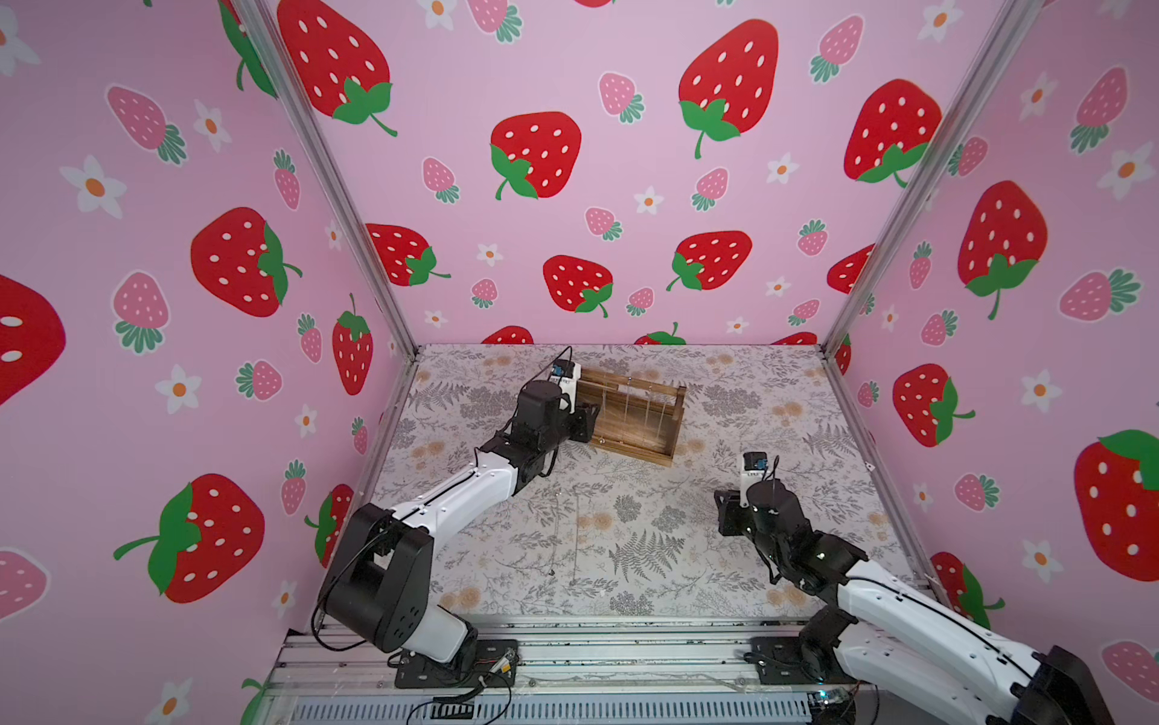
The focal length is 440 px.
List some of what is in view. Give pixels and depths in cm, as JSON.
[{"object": "aluminium base rail", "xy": [643, 669], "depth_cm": 75.3}]
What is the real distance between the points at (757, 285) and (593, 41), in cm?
65.1
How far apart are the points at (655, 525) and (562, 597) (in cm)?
23.2
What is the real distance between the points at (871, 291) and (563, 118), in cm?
83.6
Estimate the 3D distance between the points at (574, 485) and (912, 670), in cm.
62.9
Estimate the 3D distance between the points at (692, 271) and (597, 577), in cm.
73.4
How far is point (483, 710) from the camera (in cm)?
71.6
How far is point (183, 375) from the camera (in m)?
0.59
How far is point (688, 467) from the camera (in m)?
1.00
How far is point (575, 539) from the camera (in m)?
0.90
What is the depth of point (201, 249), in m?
0.61
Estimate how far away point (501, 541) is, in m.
0.90
